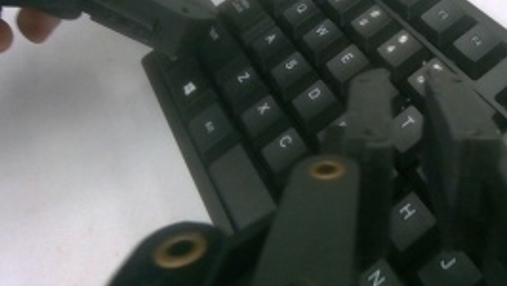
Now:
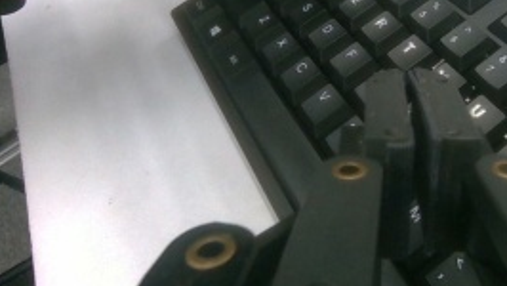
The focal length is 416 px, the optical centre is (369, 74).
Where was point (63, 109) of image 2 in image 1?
[22, 171]
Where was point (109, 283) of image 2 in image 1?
out of view
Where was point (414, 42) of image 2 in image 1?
[412, 116]
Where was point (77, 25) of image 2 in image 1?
[39, 67]
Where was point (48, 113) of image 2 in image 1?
[5, 176]
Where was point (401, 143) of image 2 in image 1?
on the gripper
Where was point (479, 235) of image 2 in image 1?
on the gripper
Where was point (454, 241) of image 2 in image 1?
on the gripper
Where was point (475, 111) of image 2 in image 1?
hidden
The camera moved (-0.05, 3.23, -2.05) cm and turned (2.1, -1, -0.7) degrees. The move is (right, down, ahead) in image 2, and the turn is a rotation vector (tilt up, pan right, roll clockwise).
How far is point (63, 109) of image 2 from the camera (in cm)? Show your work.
Same point in image 1: (22, 171)
Lens distortion: small
Corrected for the turn = (22, 171) rotated by (-2.1, 1, 0.7) degrees = (30, 182)
Shift in y = 182 - 109 = 73 px
Pixels from centre = 182 - 74 = 108 px
Depth = (focal length · move down - pixels from centre · move ahead) / shift = (416 · 3.23 - 108 · (-2.05)) / 73 = (1343.68 - (-221.4)) / 73 = 1565.08 / 73 = 21.4 cm
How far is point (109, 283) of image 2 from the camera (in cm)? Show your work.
Same point in image 1: out of view, so can't triangulate
Depth by eye ≈ 15.6 cm
